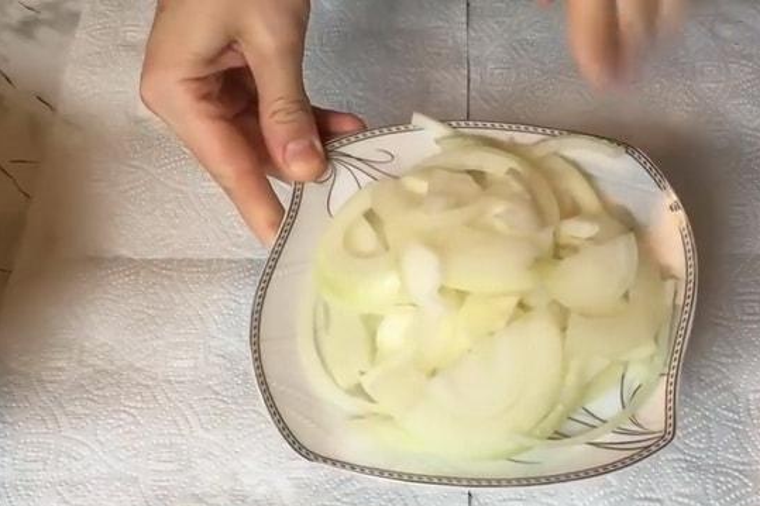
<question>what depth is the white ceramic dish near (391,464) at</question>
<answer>about 64.5 centimeters</answer>
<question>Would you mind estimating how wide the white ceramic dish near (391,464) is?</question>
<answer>about 18.5 centimeters</answer>
